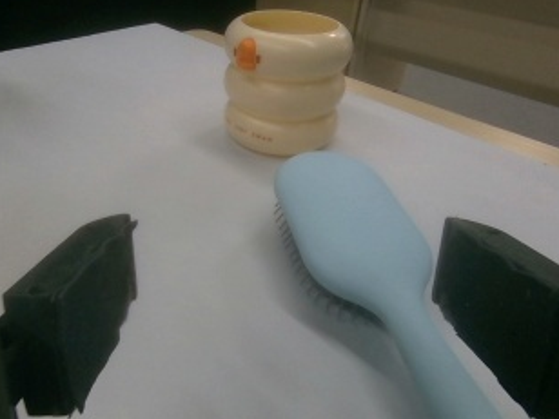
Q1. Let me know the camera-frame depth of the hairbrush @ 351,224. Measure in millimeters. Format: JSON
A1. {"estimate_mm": 213}

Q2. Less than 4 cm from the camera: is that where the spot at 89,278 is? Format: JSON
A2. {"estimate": false}

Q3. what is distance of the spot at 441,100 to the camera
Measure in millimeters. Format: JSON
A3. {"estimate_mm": 2317}

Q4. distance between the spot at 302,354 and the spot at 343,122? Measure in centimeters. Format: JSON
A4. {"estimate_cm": 27.1}

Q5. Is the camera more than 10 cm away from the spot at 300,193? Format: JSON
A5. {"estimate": true}

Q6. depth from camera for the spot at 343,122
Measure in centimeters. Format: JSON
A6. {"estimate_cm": 40.7}

